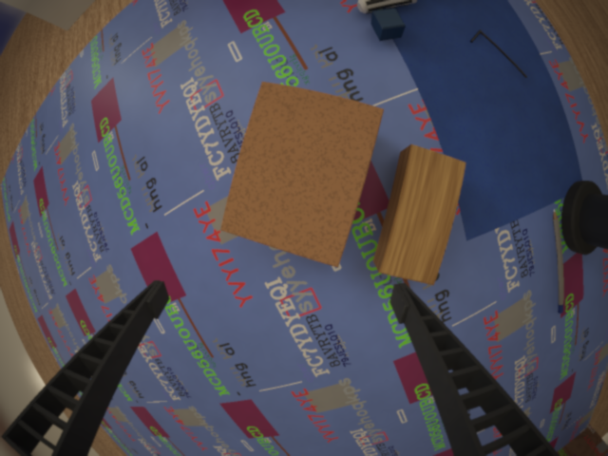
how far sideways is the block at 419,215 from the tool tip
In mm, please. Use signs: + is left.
-101
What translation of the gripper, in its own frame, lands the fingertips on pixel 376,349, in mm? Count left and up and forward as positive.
[-89, -146, +82]
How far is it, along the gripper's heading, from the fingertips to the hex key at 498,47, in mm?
158
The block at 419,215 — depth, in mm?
182
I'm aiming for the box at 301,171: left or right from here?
right
